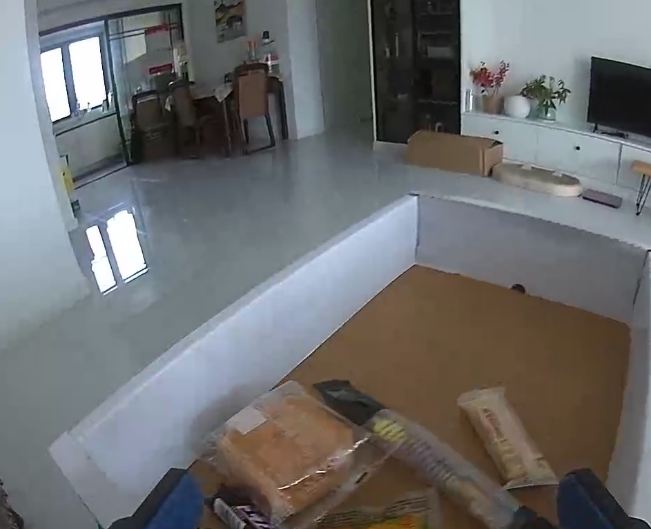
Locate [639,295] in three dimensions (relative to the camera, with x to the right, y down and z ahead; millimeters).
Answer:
(330, 17, 362)

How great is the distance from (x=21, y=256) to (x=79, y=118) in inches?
144.83

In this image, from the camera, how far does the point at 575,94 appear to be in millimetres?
2413

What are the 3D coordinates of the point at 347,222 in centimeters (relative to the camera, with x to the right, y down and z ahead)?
(11.0, -21.8, 217.6)

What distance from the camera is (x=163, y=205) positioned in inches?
115.05

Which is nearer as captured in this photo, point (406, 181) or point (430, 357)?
point (430, 357)

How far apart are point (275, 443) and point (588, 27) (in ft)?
10.260

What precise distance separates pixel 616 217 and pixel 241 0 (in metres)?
4.247

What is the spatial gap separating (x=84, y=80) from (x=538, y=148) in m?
4.789

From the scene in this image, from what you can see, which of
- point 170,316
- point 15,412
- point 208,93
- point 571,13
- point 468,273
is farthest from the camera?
point 208,93

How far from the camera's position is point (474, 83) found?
283.1 cm

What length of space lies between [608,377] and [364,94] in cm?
458.1

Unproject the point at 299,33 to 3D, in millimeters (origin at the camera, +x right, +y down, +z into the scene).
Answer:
(-324, -2397, 3926)

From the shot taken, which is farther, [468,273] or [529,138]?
[529,138]

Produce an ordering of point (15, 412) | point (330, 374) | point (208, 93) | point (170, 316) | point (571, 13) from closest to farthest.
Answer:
1. point (330, 374)
2. point (15, 412)
3. point (170, 316)
4. point (571, 13)
5. point (208, 93)

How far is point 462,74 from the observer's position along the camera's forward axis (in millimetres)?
2800

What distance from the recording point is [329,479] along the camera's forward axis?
245 millimetres

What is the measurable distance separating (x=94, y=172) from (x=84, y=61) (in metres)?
1.410

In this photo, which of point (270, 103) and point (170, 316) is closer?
point (170, 316)

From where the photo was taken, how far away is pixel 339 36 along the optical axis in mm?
4119

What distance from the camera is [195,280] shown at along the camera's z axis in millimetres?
1799

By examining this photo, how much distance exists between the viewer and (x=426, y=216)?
52.2 centimetres

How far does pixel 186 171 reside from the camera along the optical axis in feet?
12.392
